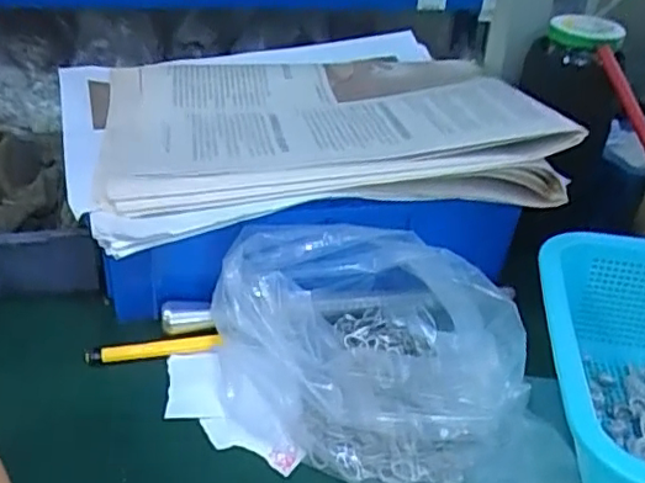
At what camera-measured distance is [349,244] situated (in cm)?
41.8

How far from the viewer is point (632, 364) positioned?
0.44 m

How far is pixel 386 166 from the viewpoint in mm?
402

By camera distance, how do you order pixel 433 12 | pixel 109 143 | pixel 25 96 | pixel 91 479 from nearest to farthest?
pixel 91 479, pixel 109 143, pixel 433 12, pixel 25 96

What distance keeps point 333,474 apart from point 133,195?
184 mm

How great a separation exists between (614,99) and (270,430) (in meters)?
0.31

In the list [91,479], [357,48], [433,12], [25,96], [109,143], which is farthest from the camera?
[25,96]

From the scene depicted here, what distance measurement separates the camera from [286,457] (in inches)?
14.48

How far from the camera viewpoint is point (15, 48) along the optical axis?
241.6 centimetres

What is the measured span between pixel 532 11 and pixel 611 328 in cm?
22.2

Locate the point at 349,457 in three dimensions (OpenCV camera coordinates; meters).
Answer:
(0.014, 0.114, 0.368)

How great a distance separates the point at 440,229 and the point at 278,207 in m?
0.12

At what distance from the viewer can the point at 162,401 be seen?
0.39m

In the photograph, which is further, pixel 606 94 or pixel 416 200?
pixel 606 94

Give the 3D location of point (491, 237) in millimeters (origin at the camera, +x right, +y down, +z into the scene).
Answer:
(113, -3, 474)

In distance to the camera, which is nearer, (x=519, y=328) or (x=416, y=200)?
(x=519, y=328)

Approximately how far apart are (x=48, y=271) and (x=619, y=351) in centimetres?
36.7

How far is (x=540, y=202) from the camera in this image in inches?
17.06

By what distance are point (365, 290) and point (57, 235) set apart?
19.9 cm

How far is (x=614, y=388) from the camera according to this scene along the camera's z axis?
42.0 cm

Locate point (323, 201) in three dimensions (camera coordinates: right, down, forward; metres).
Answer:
(0.001, -0.023, 0.407)

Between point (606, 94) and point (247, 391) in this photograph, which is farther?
point (606, 94)

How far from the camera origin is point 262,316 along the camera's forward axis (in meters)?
0.39
